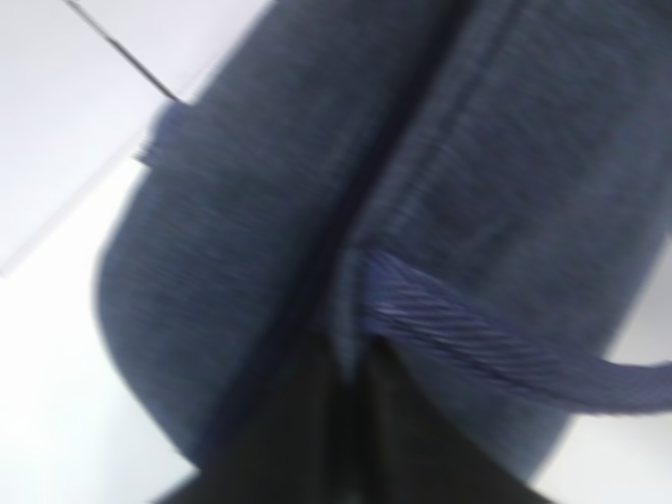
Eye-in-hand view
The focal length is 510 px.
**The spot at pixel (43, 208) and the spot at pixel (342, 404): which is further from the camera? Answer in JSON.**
{"answer": "spot at pixel (43, 208)"}

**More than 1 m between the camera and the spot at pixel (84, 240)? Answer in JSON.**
{"answer": false}

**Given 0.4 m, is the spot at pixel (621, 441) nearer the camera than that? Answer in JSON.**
{"answer": true}

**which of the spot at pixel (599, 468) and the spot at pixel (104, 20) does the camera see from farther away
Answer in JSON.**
{"answer": "spot at pixel (104, 20)"}

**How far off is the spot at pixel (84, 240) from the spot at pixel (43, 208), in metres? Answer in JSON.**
{"answer_m": 0.050}

